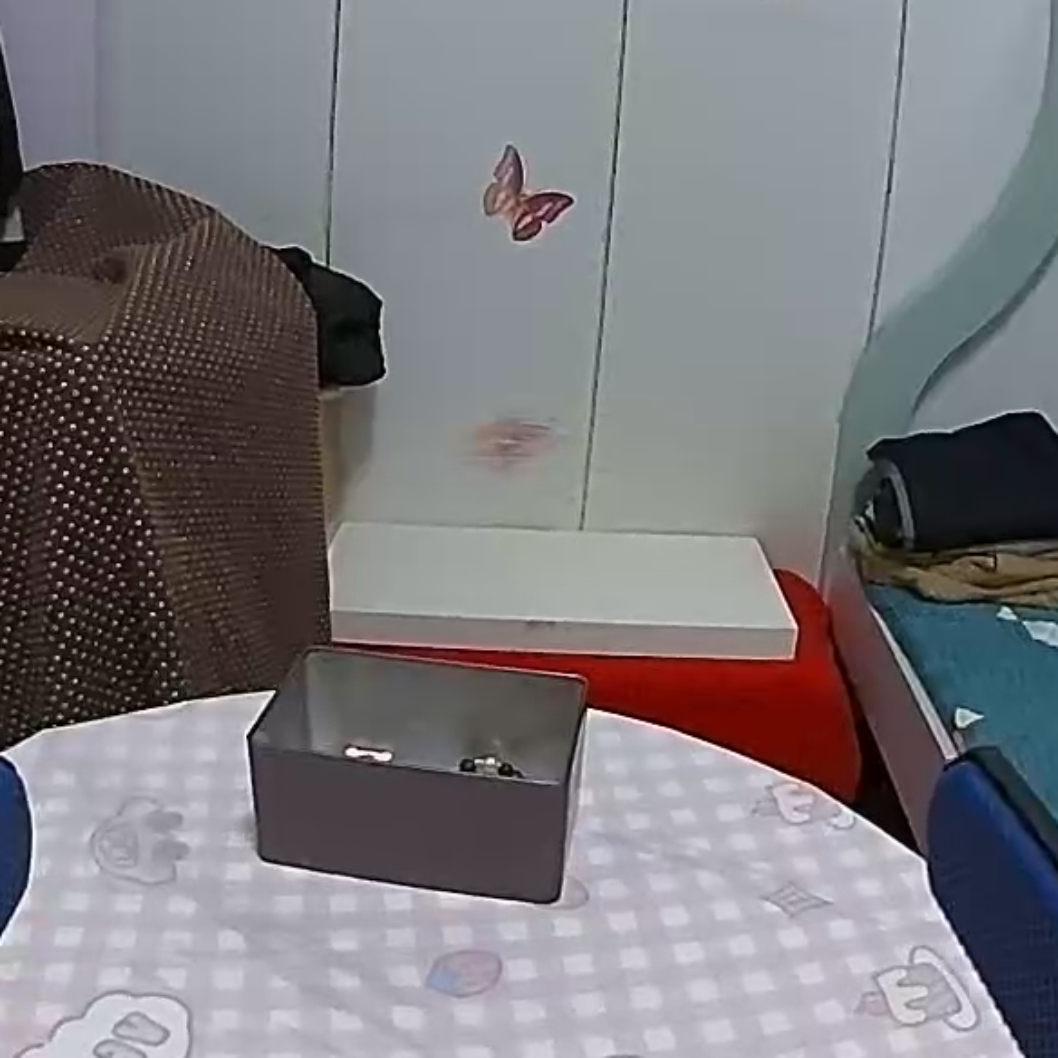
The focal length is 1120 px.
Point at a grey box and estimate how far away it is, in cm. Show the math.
Location: (341, 772)
Endpoints: (249, 753), (572, 792)
Size in the image = √((572 − 249)² + (792 − 753)²) = 325 px
True size ≈ 14.3 cm
Depth = focal length × true size ÷ size in the image = 1120 × 14.3 ÷ 325 = 49.3 cm
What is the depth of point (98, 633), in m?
0.898
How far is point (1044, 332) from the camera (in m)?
1.537
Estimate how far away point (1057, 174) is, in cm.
144.9
